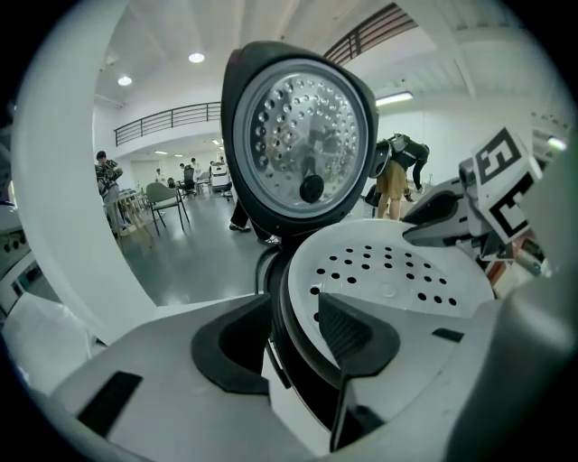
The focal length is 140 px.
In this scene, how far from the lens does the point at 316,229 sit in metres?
0.24

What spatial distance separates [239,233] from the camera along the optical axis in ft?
6.03

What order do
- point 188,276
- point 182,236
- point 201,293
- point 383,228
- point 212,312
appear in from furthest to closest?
1. point 182,236
2. point 188,276
3. point 201,293
4. point 383,228
5. point 212,312

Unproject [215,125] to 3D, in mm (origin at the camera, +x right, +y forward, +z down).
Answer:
(-2805, 3835, -3733)

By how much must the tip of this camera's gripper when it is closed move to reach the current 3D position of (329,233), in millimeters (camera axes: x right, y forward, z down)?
(44, 81, -47)

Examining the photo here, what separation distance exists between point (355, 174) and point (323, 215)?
10.4cm

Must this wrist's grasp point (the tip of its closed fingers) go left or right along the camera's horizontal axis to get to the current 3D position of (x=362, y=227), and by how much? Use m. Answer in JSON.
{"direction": "right", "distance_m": 0.105}

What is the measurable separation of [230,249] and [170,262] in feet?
2.46

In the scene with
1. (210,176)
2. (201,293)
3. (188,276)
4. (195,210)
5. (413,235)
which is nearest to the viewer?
(413,235)

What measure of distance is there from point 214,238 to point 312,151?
189.6 centimetres

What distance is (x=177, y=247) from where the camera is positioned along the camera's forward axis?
1467 mm

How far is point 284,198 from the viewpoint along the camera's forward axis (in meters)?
0.19

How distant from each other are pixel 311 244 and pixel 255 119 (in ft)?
0.53

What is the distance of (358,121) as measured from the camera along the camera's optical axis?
0.18 m

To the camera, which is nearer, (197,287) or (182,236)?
(197,287)

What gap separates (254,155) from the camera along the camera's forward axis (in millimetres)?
145

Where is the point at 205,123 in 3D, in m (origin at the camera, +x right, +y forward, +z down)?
(-3.135, 3.645, -3.795)

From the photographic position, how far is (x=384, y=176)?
1635mm

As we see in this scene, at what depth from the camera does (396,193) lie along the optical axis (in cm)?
160.4

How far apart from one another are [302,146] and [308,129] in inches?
1.00

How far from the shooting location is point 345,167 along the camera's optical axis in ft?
0.73

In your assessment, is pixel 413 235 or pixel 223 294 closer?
pixel 413 235

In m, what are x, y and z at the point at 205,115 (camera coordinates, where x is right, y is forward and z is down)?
(-3.143, 3.527, -4.099)

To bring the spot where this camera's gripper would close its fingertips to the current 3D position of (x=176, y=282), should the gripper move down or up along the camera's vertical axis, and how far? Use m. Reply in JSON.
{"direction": "down", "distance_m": 0.465}

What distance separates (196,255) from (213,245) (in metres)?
0.25

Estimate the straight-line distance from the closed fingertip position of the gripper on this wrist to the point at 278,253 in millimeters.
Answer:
103

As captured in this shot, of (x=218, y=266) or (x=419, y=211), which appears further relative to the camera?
(x=218, y=266)
